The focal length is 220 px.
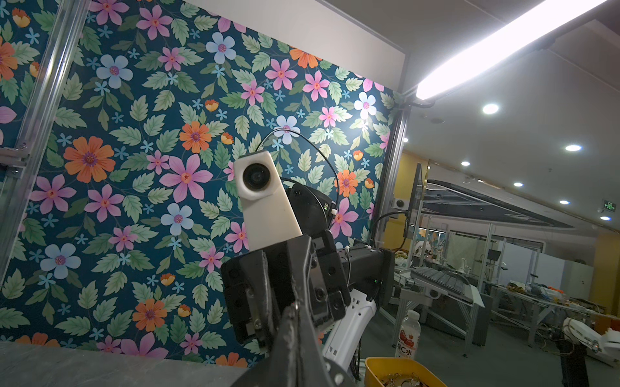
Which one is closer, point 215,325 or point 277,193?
point 277,193

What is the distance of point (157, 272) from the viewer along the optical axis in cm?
63.5

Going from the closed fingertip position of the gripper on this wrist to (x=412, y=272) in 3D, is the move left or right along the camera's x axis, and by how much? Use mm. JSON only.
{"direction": "right", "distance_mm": 339}

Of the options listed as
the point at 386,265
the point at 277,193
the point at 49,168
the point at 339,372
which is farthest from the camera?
the point at 49,168

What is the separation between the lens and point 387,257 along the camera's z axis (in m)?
0.487

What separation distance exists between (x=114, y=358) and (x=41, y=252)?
0.330 m

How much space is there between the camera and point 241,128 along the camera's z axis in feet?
2.243

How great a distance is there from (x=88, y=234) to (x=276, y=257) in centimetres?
70.5

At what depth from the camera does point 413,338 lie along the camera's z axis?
2.625 feet

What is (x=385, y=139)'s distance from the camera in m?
0.800

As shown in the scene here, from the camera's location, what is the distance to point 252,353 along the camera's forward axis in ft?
2.273

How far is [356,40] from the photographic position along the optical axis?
889 millimetres

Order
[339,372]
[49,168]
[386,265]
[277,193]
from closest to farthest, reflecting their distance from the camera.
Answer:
[339,372] < [277,193] < [386,265] < [49,168]

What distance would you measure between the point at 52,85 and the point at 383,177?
100.0 centimetres

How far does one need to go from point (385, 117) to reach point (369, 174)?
0.209 meters

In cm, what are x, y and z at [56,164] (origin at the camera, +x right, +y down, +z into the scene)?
(-64.7, -7.9, 58.0)

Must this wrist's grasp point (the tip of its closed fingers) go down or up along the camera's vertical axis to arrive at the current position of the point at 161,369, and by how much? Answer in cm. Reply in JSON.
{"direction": "down", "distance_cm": 35.6}

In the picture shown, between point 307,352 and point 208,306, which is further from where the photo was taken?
point 208,306

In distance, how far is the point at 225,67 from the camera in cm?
67.2

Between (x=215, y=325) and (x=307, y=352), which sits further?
(x=215, y=325)

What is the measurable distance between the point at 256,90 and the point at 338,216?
47.4 centimetres

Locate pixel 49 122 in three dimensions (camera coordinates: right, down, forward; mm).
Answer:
(-655, -183, 571)

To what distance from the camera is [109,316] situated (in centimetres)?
60.5

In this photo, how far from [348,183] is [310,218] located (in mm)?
527

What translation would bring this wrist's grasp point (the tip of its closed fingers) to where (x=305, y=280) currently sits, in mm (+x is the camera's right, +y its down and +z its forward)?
(6, -3, 37)

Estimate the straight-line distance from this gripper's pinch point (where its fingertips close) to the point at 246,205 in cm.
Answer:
11.4

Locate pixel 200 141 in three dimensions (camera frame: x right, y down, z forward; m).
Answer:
(-0.294, -0.154, 0.658)
